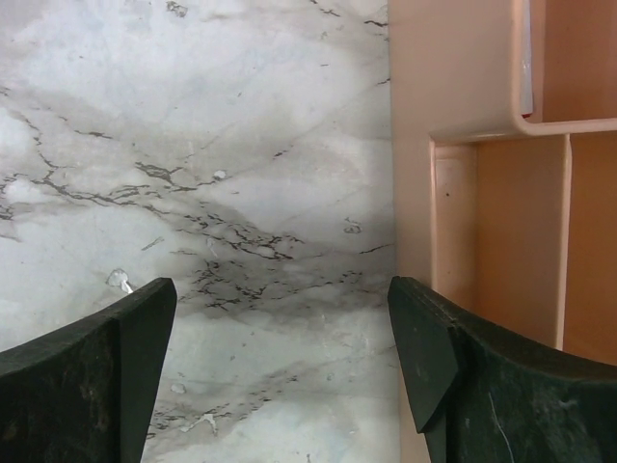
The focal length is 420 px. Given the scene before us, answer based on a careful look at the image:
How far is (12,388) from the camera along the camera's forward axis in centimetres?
6.3

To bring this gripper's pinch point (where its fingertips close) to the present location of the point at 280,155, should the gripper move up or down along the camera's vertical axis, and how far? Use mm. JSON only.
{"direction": "up", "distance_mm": 49}

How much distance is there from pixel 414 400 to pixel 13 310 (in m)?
0.160

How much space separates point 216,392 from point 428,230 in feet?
0.373

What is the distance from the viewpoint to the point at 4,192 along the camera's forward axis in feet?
0.526

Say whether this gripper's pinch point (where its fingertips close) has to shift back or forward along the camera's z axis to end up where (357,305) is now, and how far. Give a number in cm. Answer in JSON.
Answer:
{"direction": "forward", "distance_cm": 3.0}

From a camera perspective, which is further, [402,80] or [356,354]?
[356,354]

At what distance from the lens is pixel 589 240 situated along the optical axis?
161 mm

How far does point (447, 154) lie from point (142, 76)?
12.3 cm

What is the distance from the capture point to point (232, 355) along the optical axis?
0.179 m

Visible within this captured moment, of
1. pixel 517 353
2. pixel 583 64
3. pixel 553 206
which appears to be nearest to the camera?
pixel 517 353

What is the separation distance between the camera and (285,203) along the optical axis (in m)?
0.170

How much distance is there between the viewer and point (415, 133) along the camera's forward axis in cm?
15.0

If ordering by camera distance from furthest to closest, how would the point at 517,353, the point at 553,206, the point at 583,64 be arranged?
the point at 583,64
the point at 553,206
the point at 517,353

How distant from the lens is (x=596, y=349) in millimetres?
161

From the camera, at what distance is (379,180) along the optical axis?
171 mm

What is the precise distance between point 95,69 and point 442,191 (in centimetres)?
14.2

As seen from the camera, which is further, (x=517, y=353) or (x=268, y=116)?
(x=268, y=116)

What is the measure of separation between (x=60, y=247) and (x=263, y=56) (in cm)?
11.1

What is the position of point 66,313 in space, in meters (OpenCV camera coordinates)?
(-0.100, 0.034, 0.170)

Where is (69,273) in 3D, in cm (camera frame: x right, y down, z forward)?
(-9.7, 1.7, 16.7)

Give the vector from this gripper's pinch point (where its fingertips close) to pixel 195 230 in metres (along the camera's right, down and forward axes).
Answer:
(-0.037, -0.020, 0.020)

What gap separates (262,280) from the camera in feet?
0.571

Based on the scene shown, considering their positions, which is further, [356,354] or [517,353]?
[356,354]

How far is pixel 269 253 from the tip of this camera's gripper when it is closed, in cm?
2.7

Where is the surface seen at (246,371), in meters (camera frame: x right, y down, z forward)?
(-0.027, 0.061, 0.180)

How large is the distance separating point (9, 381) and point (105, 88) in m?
0.126
